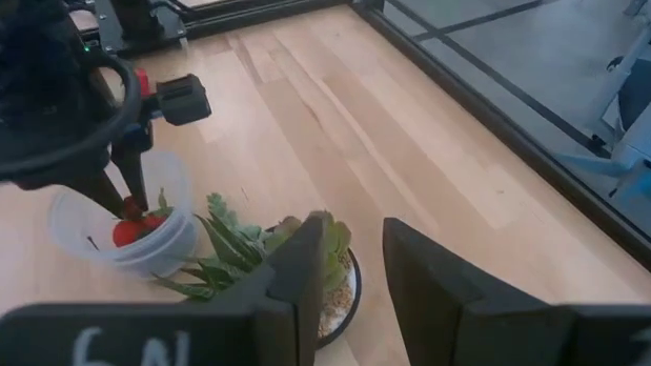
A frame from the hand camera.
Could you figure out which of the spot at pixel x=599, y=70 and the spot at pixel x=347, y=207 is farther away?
the spot at pixel x=599, y=70
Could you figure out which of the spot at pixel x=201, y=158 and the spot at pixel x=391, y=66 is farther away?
the spot at pixel x=391, y=66
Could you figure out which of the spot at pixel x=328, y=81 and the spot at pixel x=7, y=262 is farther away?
the spot at pixel x=328, y=81
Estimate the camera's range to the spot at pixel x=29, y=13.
about 180 millimeters
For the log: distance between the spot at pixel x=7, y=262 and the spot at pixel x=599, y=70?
about 2882 millimeters
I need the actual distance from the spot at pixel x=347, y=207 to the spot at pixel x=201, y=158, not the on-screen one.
about 187 millimeters
